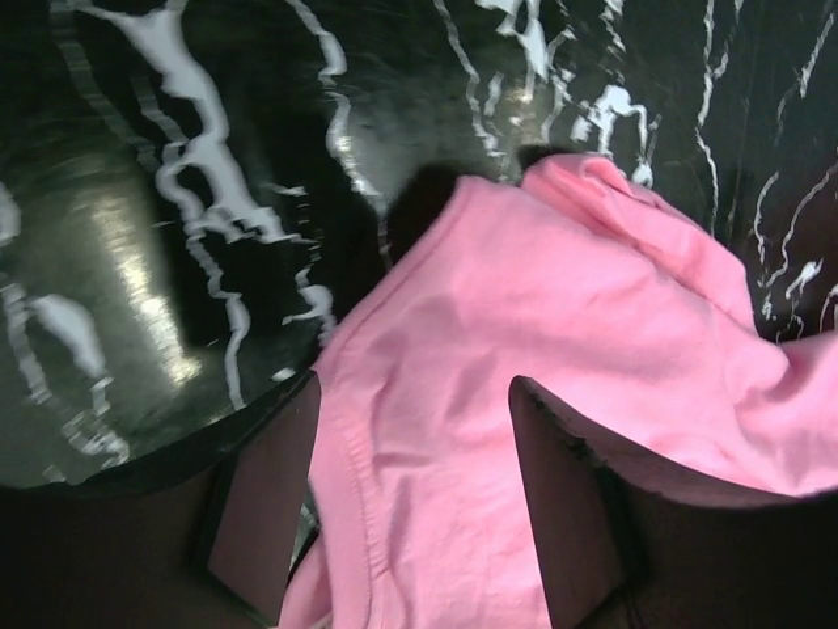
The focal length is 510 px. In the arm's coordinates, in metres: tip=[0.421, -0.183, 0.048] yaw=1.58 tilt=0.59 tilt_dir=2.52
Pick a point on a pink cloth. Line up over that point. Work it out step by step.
Pink cloth: at (568, 281)
Spot straight below the gripper: (386, 346)
Offset right in the image ≈ 0.060 m
Offset up in the image ≈ 0.020 m
Image right, in the arm's axes = (cos(yaw), sin(yaw)) = (cos(1.58), sin(1.58)) = (-0.009, 1.000)
Image up, in the arm's axes = (-sin(yaw), cos(yaw)) = (-1.000, -0.009)
Move = offset right × image right + offset up × image up = 0.060 × (-0.009, 1.000) + 0.020 × (-1.000, -0.009) = (-0.021, 0.060) m
Target = tip + move = (0.421, -0.183) + (-0.021, 0.060) = (0.400, -0.123) m
Distance to move = √((-0.021)² + 0.060²) = 0.064 m
Lined up before moving (within 0.02 m)? 0.064 ≥ 0.02, so no
